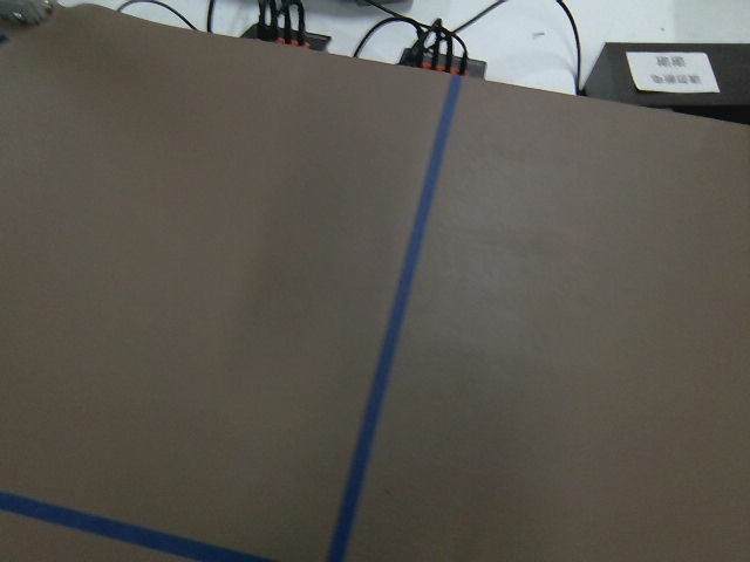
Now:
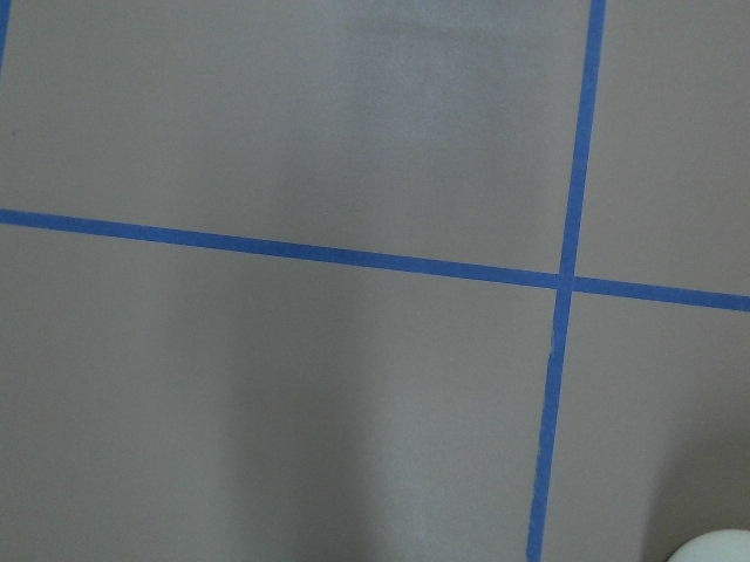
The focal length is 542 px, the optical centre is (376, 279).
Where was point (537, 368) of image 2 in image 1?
out of view
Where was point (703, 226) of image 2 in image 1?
out of view
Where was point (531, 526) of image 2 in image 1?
out of view
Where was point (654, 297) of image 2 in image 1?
out of view
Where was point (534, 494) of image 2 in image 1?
out of view
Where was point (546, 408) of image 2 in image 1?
out of view
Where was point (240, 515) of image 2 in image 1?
out of view
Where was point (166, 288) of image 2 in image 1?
out of view
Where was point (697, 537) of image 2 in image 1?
out of view
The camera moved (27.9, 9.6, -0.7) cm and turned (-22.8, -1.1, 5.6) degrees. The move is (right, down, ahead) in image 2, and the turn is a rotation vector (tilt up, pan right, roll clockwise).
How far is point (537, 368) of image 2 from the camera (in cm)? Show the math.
Match in image 1: out of view, so can't triangulate
Estimated depth ≈ 35.3 cm
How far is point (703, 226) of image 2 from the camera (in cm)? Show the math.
Match in image 1: out of view, so can't triangulate
Estimated depth ≈ 35.2 cm
